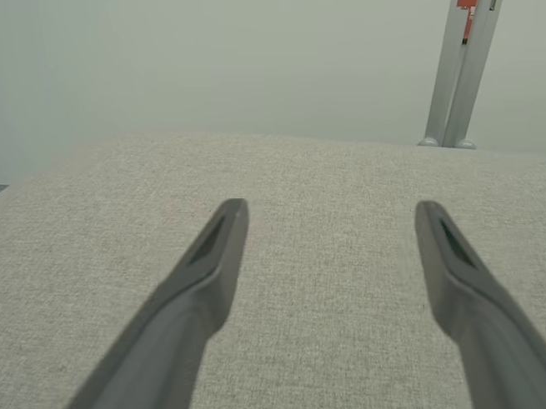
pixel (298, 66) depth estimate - 0.686 m.
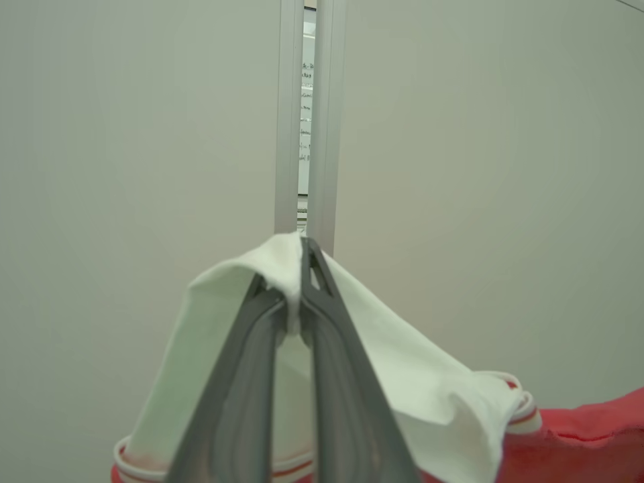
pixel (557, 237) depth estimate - 0.587 m.
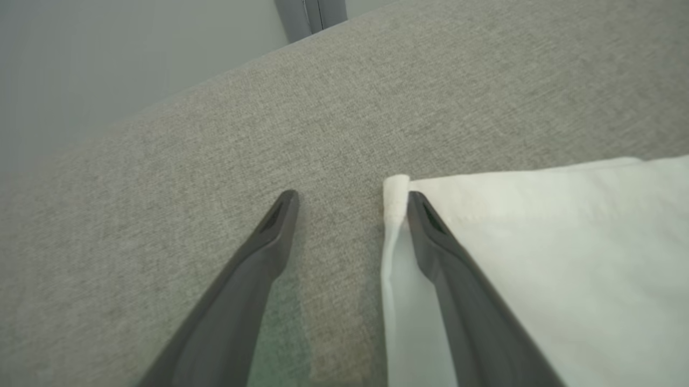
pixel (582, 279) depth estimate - 0.085 m.
